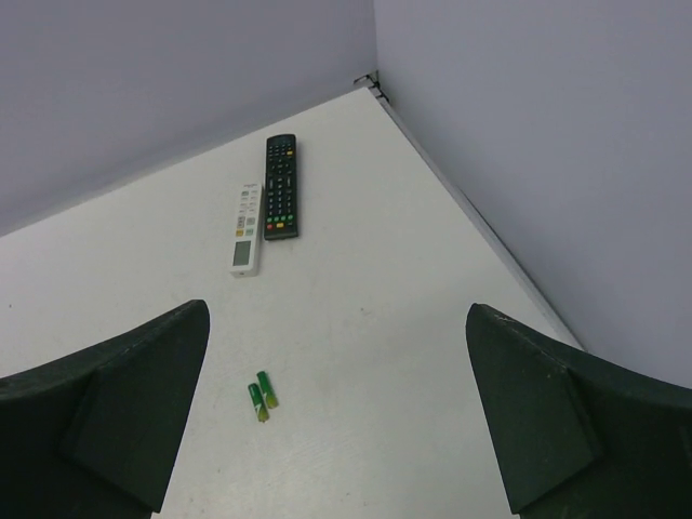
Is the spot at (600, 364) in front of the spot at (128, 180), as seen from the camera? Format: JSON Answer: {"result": true}
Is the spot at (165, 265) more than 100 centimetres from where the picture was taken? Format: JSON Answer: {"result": false}
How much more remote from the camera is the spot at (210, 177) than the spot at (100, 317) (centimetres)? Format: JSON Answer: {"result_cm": 10.4}
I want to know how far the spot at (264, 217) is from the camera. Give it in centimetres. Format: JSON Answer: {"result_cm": 59.2}
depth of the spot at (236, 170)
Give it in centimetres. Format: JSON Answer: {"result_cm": 67.0}
